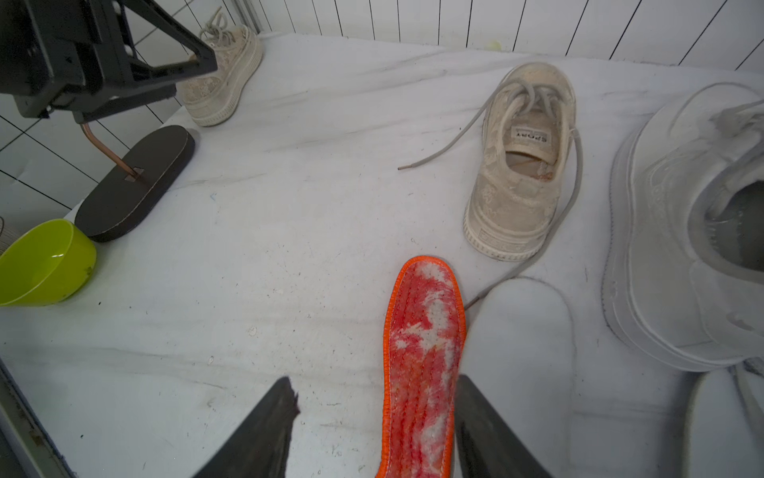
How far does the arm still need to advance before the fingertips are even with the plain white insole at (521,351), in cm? 10.6 cm
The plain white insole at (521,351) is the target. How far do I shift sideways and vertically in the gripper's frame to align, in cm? 12.9 cm to the right / 9.9 cm down
